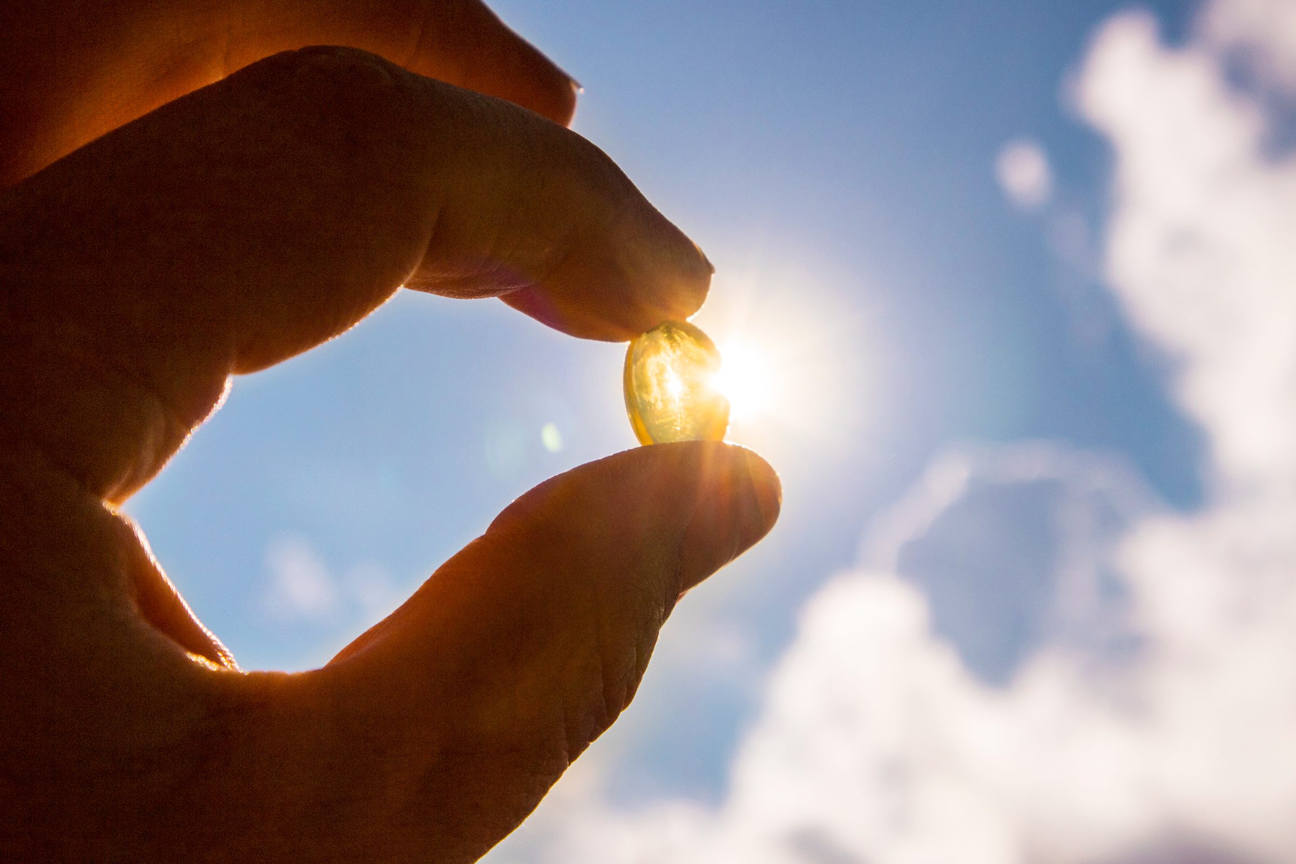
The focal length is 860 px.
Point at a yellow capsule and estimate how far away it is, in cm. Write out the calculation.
Pixel: (674, 386)
Edge pixels: (662, 324), (684, 439)
Size in pixels = √((684 − 662)² + (439 − 324)²) = 117 px
Physical size ≈ 1.2 cm
Depth = focal length × physical size / size in pixels = 860 × 1.2 / 117 = 8.8 cm
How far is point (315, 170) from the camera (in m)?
0.050
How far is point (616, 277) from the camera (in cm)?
7.3
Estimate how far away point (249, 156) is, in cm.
4.9
